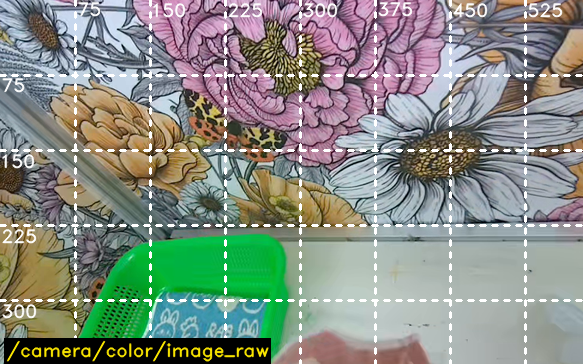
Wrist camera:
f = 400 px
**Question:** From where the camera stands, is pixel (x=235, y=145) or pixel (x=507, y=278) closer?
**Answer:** Pixel (x=507, y=278).

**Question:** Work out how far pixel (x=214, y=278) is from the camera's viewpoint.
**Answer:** 0.718 meters.

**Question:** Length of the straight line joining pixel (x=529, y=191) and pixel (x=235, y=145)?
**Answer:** 0.421 meters.

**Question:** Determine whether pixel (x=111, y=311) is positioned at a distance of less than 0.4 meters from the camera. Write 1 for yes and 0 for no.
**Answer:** 0

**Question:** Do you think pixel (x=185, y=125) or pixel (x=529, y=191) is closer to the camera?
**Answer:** Pixel (x=529, y=191).

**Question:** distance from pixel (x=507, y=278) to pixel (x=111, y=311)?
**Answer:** 0.650 meters.

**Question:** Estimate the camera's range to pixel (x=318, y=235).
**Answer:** 0.713 meters.

